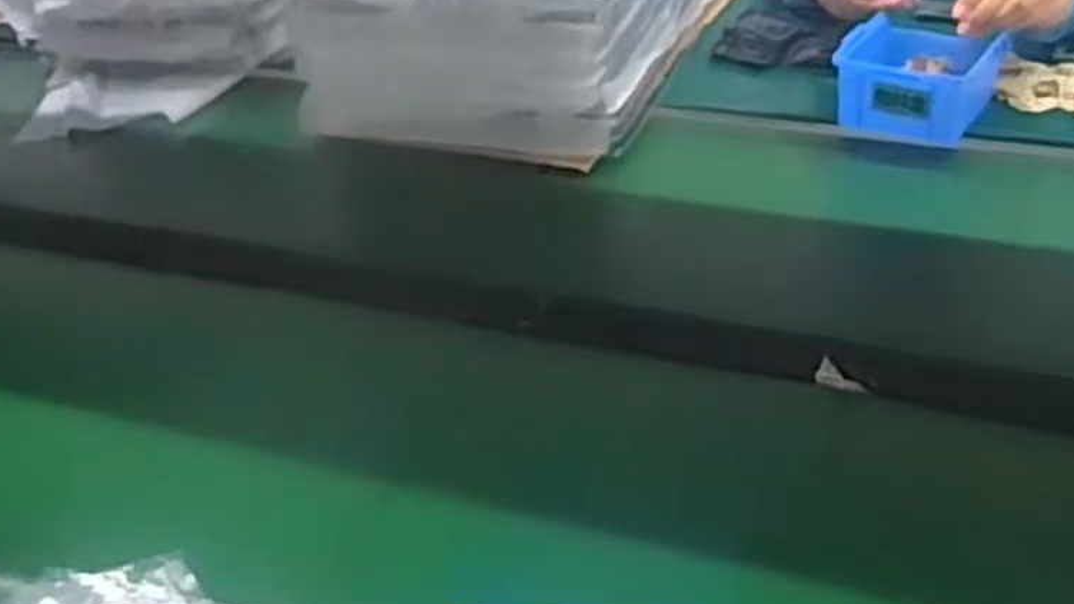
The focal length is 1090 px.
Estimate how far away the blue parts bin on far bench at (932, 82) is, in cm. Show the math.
Endpoints: (833, 58), (1008, 58)
Physical size ≈ 15.5 cm
Size in the image = 1008 − 833 = 175 px
Depth = focal length × physical size / size in the image = 1090 × 15.5 / 175 = 96.5 cm
